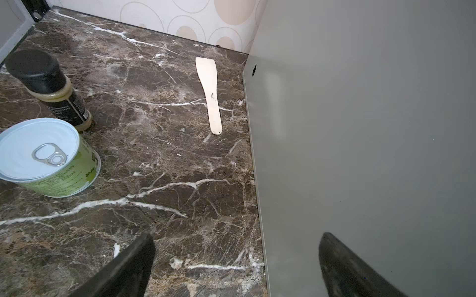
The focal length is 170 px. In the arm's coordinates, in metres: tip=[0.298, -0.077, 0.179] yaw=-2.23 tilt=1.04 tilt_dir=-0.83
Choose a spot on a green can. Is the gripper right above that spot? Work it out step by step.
Green can: at (50, 161)
Spot straight below the gripper: (200, 252)
Error right in the image ≈ -0.179 m
Error up in the image ≈ 0.081 m
Image right, in the arm's axes = (cos(yaw), sin(yaw)) = (cos(-2.23), sin(-2.23)) = (-0.612, -0.790)
Image up, in the arm's axes = (-sin(yaw), cos(yaw)) = (0.790, -0.612)
Move = error right × image right + error up × image up = -0.179 × (-0.612, -0.790) + 0.081 × (0.790, -0.612) = (0.174, 0.092) m
Target = tip + move = (0.298, -0.077) + (0.174, 0.092) = (0.472, 0.015) m
Distance to move = √(0.174² + 0.092²) = 0.197 m
Lined up (within 0.02 m)? 0.197 ≥ 0.02, so no
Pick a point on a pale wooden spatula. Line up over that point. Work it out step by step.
Pale wooden spatula: at (205, 64)
Spot straight below the gripper: (200, 252)
Error right in the image ≈ -0.026 m (measured in the arm's xy plane; from this camera angle, the point appears right of the landing spot)
Error up in the image ≈ 0.380 m
Image right, in the arm's axes = (cos(yaw), sin(yaw)) = (cos(-2.23), sin(-2.23)) = (-0.612, -0.790)
Image up, in the arm's axes = (-sin(yaw), cos(yaw)) = (0.790, -0.612)
Move = error right × image right + error up × image up = -0.026 × (-0.612, -0.790) + 0.380 × (0.790, -0.612) = (0.316, -0.212) m
Target = tip + move = (0.298, -0.077) + (0.316, -0.212) = (0.614, -0.289) m
Distance to move = √(0.316² + (-0.212)²) = 0.381 m
Lined up to begin with (within 0.02 m)? 0.381 ≥ 0.02, so no
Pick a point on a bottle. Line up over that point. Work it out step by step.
Bottle: at (47, 85)
Spot straight below the gripper: (200, 252)
Error right in the image ≈ -0.199 m
Error up in the image ≈ 0.153 m
Image right, in the arm's axes = (cos(yaw), sin(yaw)) = (cos(-2.23), sin(-2.23)) = (-0.612, -0.790)
Image up, in the arm's axes = (-sin(yaw), cos(yaw)) = (0.790, -0.612)
Move = error right × image right + error up × image up = -0.199 × (-0.612, -0.790) + 0.153 × (0.790, -0.612) = (0.243, 0.064) m
Target = tip + move = (0.298, -0.077) + (0.243, 0.064) = (0.541, -0.013) m
Distance to move = √(0.243² + 0.064²) = 0.251 m
Lined up to begin with (within 0.02 m)? 0.251 ≥ 0.02, so no
